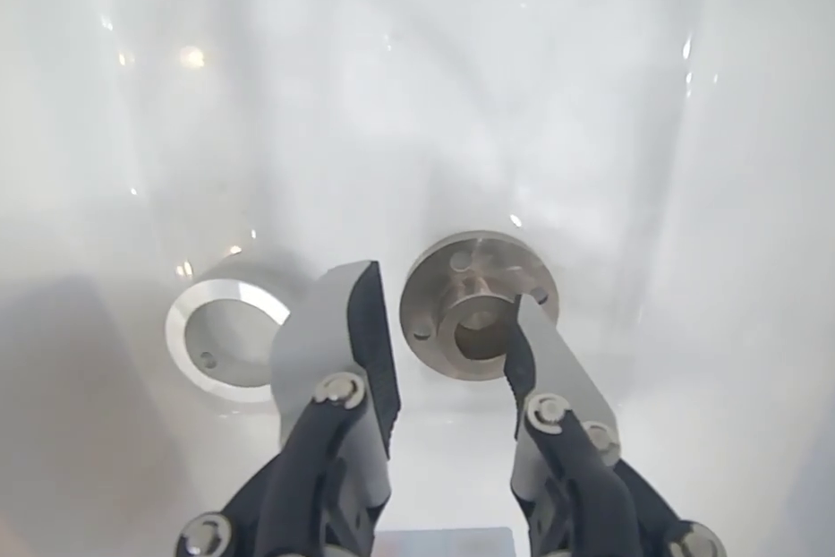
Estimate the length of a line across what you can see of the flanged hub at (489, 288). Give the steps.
Real size ≈ 5.1 cm
Endpoints: (416, 357), (531, 250)
Apparent size = sqrt((531 - 416)^2 + (357 - 250)^2) = 157 px
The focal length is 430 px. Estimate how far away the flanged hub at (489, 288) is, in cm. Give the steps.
Depth = focal length * real size / apparent size = 430 * 5.1 / 157 = 14.0 cm
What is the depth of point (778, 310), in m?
0.154
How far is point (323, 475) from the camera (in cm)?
7.7
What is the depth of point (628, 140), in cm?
13.1
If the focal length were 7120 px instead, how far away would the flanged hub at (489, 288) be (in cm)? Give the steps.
Depth = focal length * real size / apparent size = 7120 * 5.1 / 157 = 231.3 cm
